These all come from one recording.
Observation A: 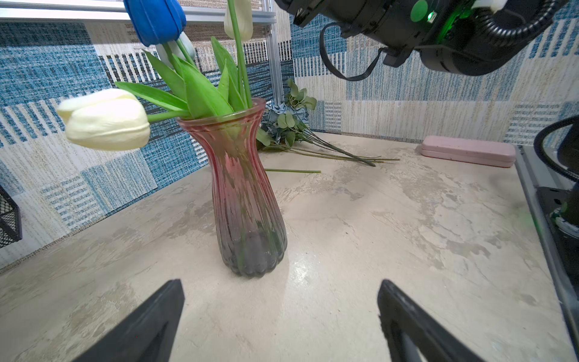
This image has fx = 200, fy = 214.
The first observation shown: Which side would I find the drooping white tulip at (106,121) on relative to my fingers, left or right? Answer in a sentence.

The answer is left.

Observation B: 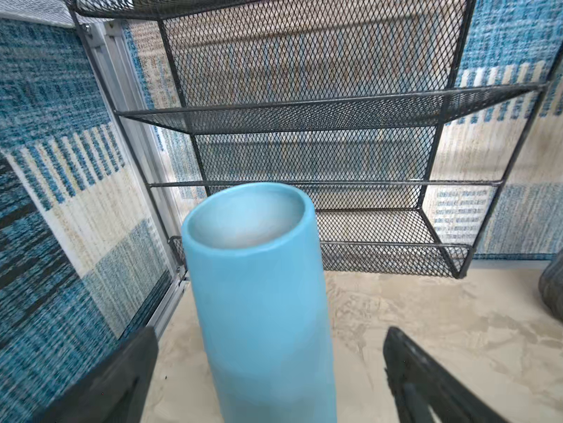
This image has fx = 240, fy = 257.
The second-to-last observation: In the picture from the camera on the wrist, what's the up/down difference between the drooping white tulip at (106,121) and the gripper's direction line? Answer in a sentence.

Offset is 2.4 inches up.

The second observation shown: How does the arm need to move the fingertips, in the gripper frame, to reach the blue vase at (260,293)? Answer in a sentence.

The fingertips need to go 0.1 inches to the left, 0.3 inches up and 0.6 inches forward.

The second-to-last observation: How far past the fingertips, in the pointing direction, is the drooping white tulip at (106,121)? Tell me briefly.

Estimated 2.4 inches.

